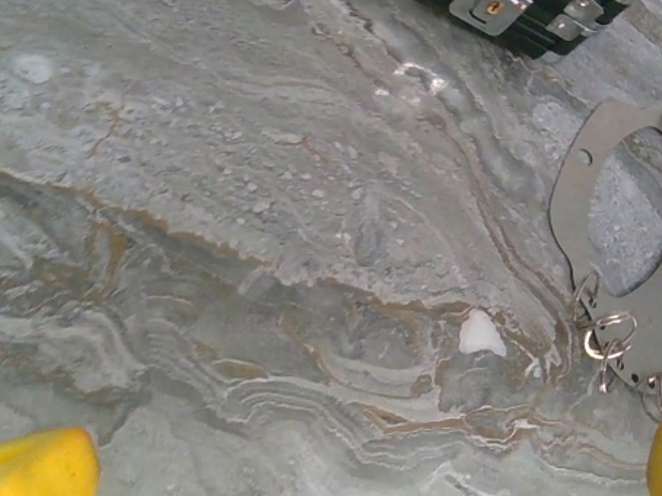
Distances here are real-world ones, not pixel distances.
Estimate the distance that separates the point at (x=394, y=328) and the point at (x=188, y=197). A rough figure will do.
3 inches
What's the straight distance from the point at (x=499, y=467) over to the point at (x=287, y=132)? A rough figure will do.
6 inches
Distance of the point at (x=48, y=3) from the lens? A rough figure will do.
8 inches
